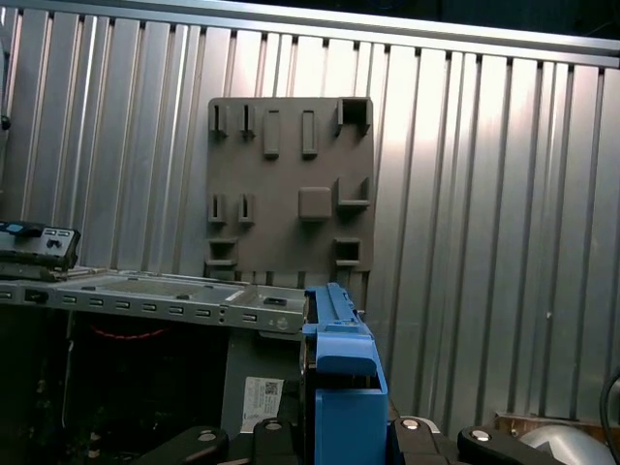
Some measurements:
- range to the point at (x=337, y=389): 11.0 centimeters
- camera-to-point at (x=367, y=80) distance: 49.0 centimeters
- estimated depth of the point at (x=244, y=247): 47.3 centimeters
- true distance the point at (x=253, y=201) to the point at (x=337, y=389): 37.7 centimeters
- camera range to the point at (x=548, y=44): 48.9 centimeters
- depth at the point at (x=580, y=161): 48.9 centimeters
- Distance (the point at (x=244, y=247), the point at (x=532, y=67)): 43.7 centimeters
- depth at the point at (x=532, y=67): 49.1 centimeters
